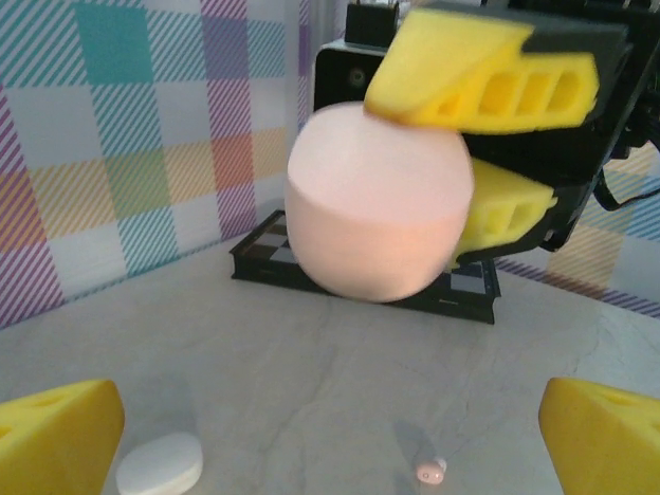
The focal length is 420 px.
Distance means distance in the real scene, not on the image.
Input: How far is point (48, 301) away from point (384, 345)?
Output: 42.6 cm
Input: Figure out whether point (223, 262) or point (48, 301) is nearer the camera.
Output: Point (48, 301)
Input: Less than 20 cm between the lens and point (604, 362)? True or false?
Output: False
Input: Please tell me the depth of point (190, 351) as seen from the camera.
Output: 44.7 cm
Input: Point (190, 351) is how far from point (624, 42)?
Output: 43.9 cm
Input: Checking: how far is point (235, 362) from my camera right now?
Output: 43.3 cm
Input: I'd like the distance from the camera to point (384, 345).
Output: 46.9 cm
